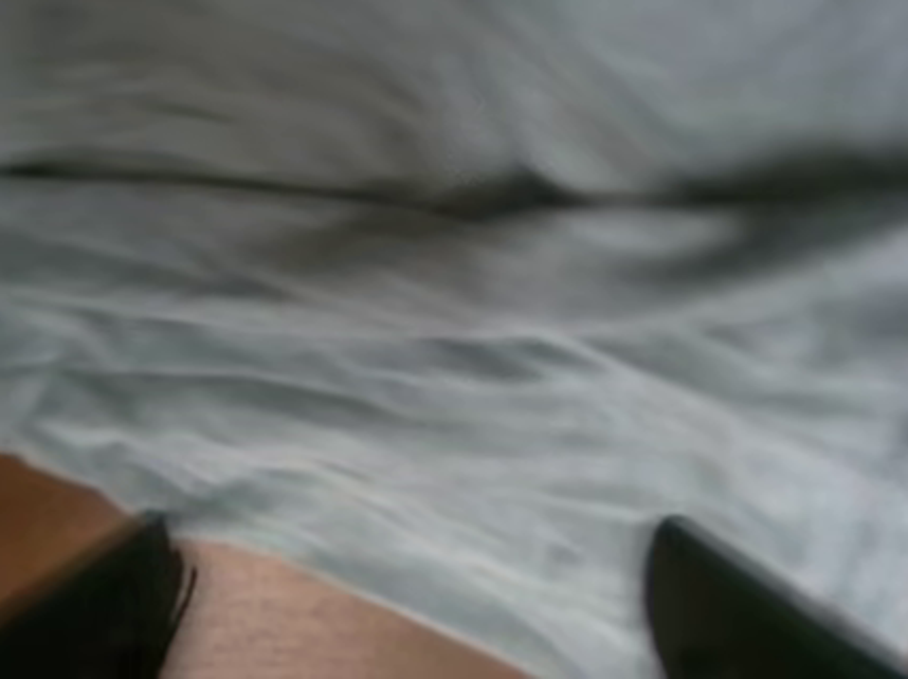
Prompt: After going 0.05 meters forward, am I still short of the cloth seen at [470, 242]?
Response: Yes.

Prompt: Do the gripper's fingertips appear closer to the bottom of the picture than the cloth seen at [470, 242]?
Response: Yes.

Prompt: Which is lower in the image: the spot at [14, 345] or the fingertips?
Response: The fingertips are lower in the image.

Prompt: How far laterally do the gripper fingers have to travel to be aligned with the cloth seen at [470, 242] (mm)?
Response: For the cloth seen at [470, 242]: 14 millimeters right.

